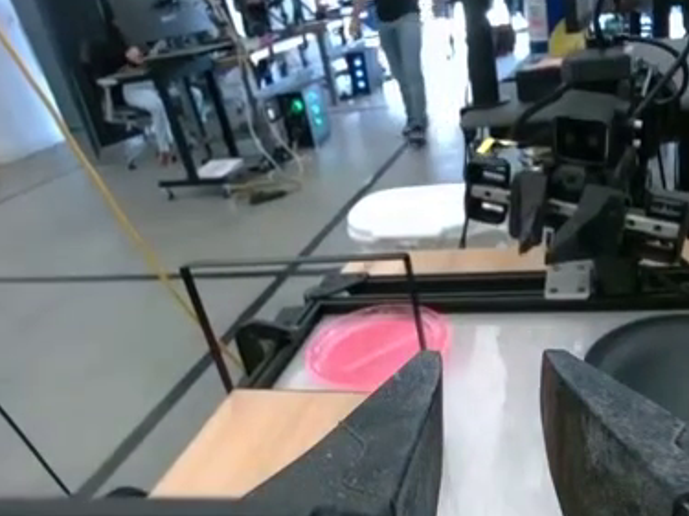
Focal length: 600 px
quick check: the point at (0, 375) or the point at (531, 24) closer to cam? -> The point at (531, 24)
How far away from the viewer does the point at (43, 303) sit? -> Approx. 3.25 m
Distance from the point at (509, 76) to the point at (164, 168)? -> Approx. 4.50 m
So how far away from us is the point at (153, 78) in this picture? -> Approx. 4.21 m
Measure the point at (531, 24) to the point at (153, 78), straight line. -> Approx. 3.56 m
